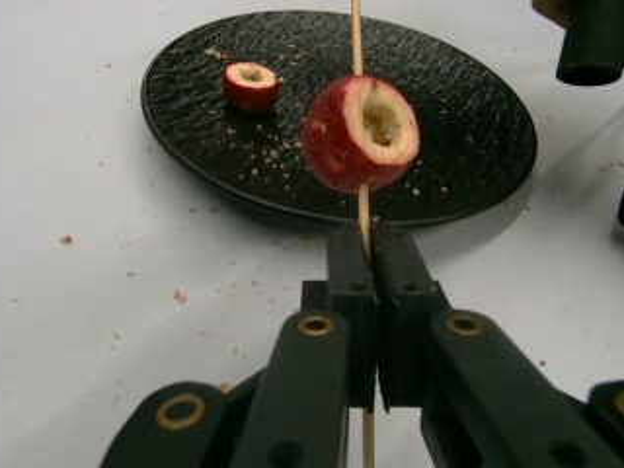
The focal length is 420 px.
How far away does the plate located at (x=453, y=108) sit from the point where this was shot in mm? 250 millimeters
What's the depth of pixel (x=281, y=38) in this frame in mm? 279 millimeters
Tell me the distance from the viewpoint to pixel (x=137, y=57). Measure in mm. 273 millimeters
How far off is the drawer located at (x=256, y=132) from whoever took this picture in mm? no drawer in this image
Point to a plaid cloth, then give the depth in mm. plaid cloth not visible
